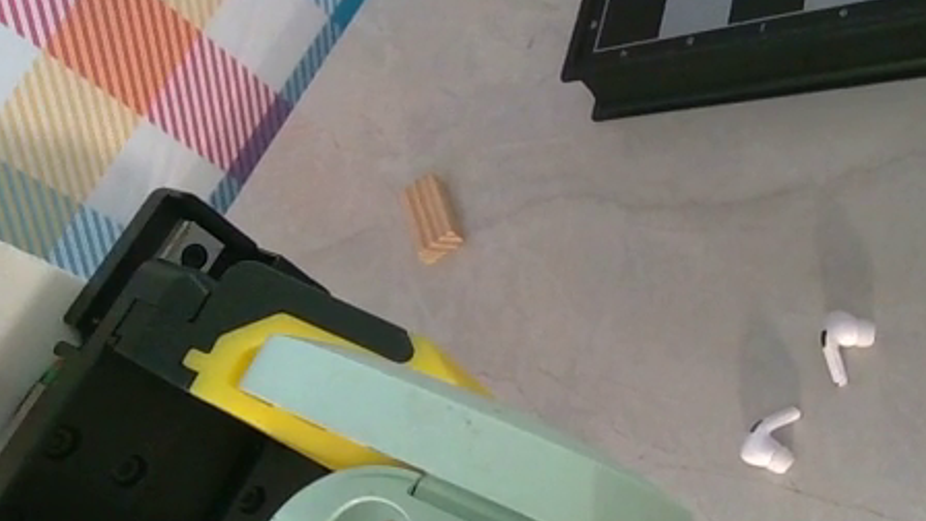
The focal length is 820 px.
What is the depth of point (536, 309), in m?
0.47
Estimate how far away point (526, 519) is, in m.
0.11
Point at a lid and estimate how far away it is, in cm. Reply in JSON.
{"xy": [455, 435], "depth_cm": 8.3}
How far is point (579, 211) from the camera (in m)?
0.48
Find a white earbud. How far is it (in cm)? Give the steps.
Pixel: (763, 453)
Edge pixels: (765, 469), (773, 413)
Span in the image = sqrt((773 - 765)^2 + (469 - 413)^2) = 57 px
True span ≈ 2.5 cm
Depth = focal length * true span / span in the image = 820 * 2.5 / 57 = 36.0 cm
